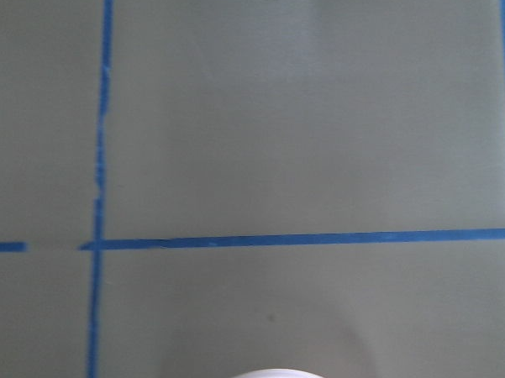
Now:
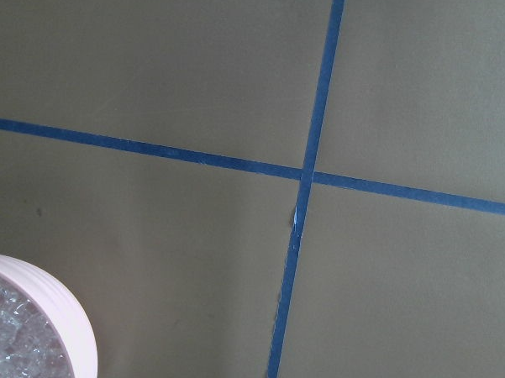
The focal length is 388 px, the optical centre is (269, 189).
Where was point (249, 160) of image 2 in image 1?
[464, 230]
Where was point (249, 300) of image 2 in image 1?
[494, 365]
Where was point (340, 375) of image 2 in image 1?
out of view
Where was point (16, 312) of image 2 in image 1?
out of view
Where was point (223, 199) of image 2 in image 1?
[448, 271]
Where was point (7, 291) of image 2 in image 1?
out of view
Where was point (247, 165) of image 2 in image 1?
[463, 235]
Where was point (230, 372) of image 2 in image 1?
out of view
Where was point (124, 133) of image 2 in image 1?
[341, 227]
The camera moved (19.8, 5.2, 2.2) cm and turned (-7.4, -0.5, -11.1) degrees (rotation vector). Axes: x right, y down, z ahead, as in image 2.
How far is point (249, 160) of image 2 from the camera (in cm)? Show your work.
In image 1: (464, 230)
Lens distortion: small
Corrected for the turn = (464, 230) rotated by (7.4, 0.5, 11.1) degrees = (459, 217)
Parallax in x = 459 - 249 = 210 px
Pixels from centre = 459 - 269 = 190 px
Depth = (focal length · move right - pixels from centre · move ahead) / parallax = (388 · 19.8 - 190 · 2.2) / 210 = (7682.4 - 418) / 210 = 7264.4 / 210 = 34.6 cm
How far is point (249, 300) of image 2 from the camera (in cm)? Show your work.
In image 1: (494, 365)
Lens distortion: small
Corrected for the turn = (494, 365) rotated by (7.4, 0.5, 11.1) degrees = (455, 346)
Parallax in x = 455 - 249 = 206 px
Pixels from centre = 455 - 269 = 186 px
Depth = (focal length · move right - pixels from centre · move ahead) / parallax = (388 · 19.8 - 186 · 2.2) / 206 = (7682.4 - 409.2) / 206 = 7273.2 / 206 = 35.3 cm
